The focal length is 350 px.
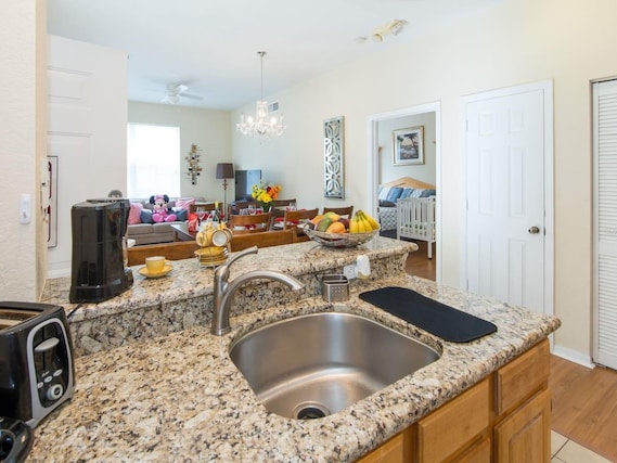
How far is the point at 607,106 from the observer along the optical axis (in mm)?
2304

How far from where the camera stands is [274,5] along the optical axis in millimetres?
2951

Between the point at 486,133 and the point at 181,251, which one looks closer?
the point at 181,251

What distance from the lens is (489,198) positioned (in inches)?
117

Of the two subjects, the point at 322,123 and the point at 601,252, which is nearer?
the point at 601,252

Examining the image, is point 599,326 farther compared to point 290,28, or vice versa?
point 290,28

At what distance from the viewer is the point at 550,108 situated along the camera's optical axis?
101 inches

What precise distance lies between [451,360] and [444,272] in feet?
8.96

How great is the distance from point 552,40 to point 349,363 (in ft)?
9.18

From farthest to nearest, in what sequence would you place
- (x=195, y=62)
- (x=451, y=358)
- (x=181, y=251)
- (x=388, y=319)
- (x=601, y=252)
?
(x=195, y=62)
(x=601, y=252)
(x=181, y=251)
(x=388, y=319)
(x=451, y=358)

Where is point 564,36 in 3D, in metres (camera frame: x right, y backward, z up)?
(1.81, -2.47, 1.38)

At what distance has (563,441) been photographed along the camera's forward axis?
5.79ft

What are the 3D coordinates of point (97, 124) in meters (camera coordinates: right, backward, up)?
(-1.24, -2.02, 0.63)

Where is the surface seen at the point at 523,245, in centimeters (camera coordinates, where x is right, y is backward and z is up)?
(171, -278, -11)

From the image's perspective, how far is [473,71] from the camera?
3049 mm

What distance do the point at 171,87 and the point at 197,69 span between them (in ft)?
2.95

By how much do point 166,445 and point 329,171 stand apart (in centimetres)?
438

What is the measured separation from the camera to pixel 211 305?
110 centimetres

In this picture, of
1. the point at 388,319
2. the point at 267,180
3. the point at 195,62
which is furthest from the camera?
the point at 267,180

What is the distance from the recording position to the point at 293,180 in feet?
18.4

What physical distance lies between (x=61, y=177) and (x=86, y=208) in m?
1.25

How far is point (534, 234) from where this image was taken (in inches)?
107

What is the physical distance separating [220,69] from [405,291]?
14.3ft
